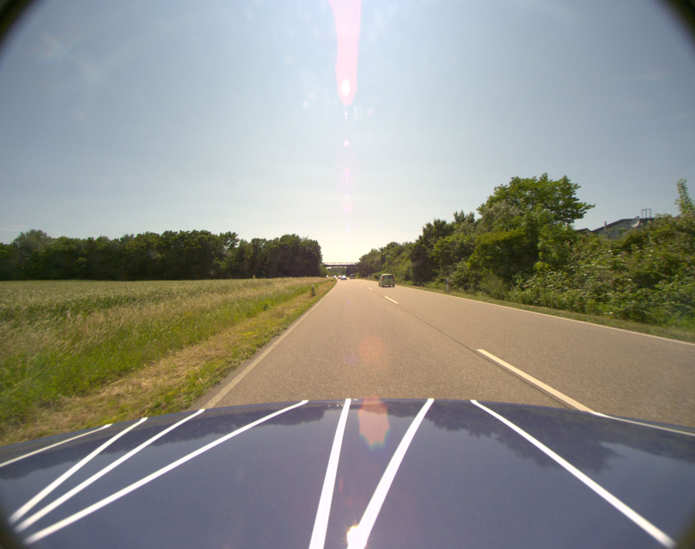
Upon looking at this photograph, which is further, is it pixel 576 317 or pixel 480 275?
pixel 480 275

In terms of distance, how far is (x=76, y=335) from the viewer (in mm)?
5526

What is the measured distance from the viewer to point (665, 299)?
7.48 metres

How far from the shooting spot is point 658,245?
9564mm

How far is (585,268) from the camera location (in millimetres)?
11778

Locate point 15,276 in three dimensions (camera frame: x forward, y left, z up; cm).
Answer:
(7627, 10421, 14)

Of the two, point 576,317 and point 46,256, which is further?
point 46,256

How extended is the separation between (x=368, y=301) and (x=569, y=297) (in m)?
9.25

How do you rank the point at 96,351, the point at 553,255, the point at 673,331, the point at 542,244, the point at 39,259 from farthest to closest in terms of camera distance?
the point at 39,259, the point at 553,255, the point at 542,244, the point at 673,331, the point at 96,351

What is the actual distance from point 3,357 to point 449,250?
2630cm

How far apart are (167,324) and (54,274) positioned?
113m

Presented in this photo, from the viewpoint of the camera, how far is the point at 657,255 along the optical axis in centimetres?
920

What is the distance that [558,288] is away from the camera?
11.2 meters

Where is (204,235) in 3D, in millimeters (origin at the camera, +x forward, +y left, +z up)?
(79027, 46729, 13432)

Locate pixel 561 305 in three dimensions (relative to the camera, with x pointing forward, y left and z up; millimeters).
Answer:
(10440, -9114, -1224)

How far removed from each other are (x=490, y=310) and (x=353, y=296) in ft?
34.4

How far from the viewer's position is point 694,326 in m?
6.57

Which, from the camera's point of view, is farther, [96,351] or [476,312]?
[476,312]

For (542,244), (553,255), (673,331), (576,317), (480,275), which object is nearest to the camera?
(673,331)

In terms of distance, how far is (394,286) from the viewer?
2900 cm

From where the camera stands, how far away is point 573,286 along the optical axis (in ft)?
36.4

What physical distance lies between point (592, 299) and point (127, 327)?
15523 mm

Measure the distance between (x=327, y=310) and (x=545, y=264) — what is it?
12.4 metres
